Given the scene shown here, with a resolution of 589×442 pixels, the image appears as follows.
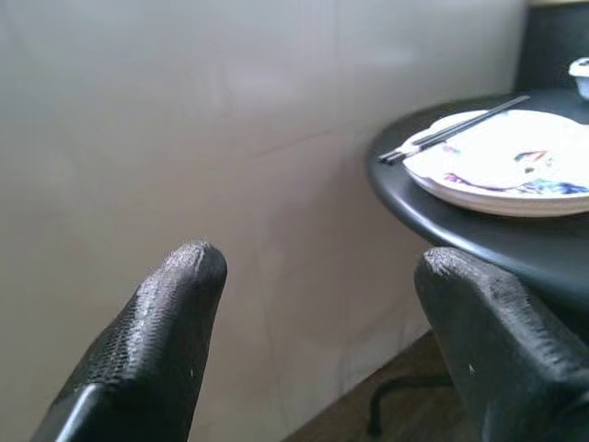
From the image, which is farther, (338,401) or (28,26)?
(338,401)

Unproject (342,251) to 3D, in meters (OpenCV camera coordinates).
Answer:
(0.083, 0.064, 0.745)

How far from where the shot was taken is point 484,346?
0.232 feet

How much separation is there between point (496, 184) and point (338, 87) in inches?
11.74

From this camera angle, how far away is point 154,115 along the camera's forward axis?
42.9 centimetres

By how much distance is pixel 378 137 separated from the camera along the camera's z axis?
1.880 feet

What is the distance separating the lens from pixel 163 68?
0.42 meters

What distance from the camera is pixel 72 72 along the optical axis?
0.37m

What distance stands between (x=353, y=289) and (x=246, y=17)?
1.845 ft

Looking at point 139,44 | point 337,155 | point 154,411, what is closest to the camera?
point 154,411

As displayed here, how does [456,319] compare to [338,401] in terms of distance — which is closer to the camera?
[456,319]

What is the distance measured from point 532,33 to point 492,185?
70.7 cm

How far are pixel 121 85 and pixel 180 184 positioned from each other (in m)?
0.14

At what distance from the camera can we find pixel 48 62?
0.36 m

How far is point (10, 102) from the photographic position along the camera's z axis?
1.153 ft

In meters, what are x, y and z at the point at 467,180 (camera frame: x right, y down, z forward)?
(0.160, -0.037, 0.359)

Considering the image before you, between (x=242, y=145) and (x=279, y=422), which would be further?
(x=279, y=422)

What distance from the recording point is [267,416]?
2.648 feet

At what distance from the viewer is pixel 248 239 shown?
584 mm

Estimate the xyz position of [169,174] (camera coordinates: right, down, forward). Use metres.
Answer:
(-0.165, -0.057, 0.467)

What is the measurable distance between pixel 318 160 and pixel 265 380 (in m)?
0.47

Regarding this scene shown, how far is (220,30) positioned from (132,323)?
44.8cm

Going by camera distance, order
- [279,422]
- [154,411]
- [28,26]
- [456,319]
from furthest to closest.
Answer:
1. [279,422]
2. [28,26]
3. [456,319]
4. [154,411]
